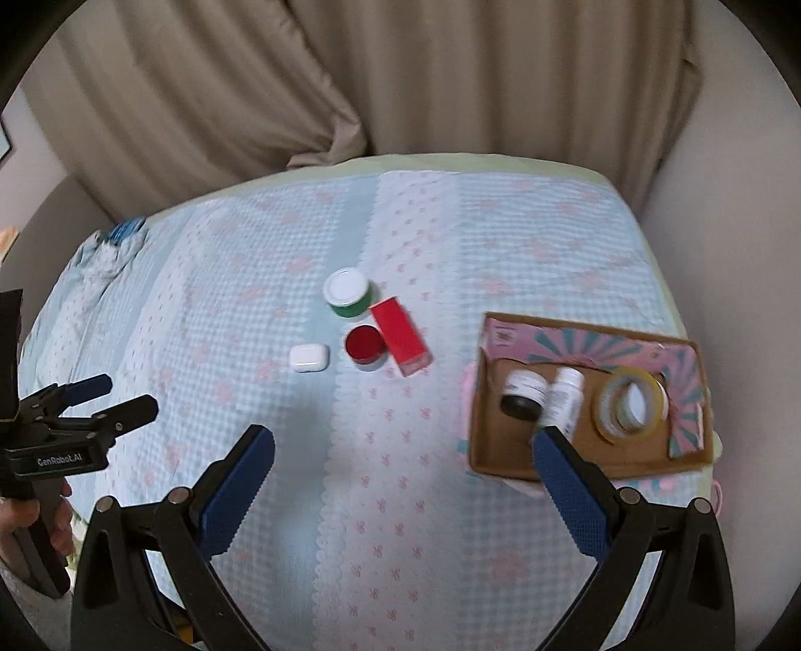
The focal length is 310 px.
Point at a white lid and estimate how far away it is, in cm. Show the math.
Location: (349, 292)
Opposite edges: (329, 303), (360, 271)
Size in pixels = √((360 − 329)² + (303 − 271)²) = 45 px
Actual size ≈ 6.7 cm
Depth = focal length × actual size / size in pixels = 310 × 6.7 / 45 = 46.2 cm
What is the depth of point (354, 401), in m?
0.412
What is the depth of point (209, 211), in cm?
70.6
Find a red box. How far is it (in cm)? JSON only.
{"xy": [400, 335], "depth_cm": 40.5}
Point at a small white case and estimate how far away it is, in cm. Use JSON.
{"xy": [309, 357], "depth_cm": 44.3}
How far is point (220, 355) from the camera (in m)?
0.474
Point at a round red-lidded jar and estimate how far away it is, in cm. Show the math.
Location: (366, 347)
Opposite edges: (354, 328), (375, 361)
Size in pixels = √((375 − 354)² + (361 − 328)²) = 39 px
Actual size ≈ 5.5 cm
Depth = focal length × actual size / size in pixels = 310 × 5.5 / 39 = 43.7 cm
